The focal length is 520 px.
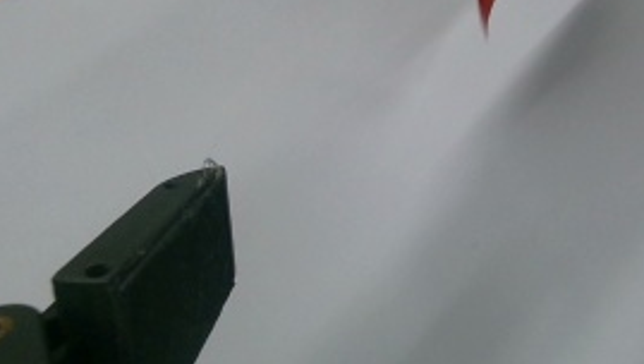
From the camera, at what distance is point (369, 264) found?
0.642ft

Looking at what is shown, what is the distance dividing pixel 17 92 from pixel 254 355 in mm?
205

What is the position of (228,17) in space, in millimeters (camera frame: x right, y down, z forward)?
(-52, -93, 297)

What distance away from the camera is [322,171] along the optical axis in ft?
0.737

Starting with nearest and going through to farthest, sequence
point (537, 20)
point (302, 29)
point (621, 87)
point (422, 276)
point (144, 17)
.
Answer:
point (422, 276) → point (621, 87) → point (537, 20) → point (302, 29) → point (144, 17)

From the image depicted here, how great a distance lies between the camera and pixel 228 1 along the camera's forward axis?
0.306 m

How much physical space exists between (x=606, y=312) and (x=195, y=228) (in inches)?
5.82

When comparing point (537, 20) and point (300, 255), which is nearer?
point (300, 255)

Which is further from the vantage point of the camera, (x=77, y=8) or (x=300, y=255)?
(x=77, y=8)

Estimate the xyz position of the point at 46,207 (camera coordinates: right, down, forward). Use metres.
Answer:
(-0.120, 0.011, 0.243)

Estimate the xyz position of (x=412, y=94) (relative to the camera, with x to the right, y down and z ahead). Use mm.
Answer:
(43, -41, 239)

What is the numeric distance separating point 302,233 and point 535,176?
9.7cm

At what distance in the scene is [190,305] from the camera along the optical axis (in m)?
0.084

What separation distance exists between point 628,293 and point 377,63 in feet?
0.499

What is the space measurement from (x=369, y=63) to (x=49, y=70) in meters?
0.177

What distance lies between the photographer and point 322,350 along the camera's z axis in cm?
18.2

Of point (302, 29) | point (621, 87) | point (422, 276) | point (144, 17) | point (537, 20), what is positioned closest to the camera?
point (422, 276)

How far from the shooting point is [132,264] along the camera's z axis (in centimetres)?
7.0

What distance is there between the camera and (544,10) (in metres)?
0.254

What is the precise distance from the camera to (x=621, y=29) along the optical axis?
0.778 feet

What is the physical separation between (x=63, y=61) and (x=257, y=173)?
5.83 inches

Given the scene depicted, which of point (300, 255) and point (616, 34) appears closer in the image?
point (300, 255)

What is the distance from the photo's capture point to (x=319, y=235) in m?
0.207
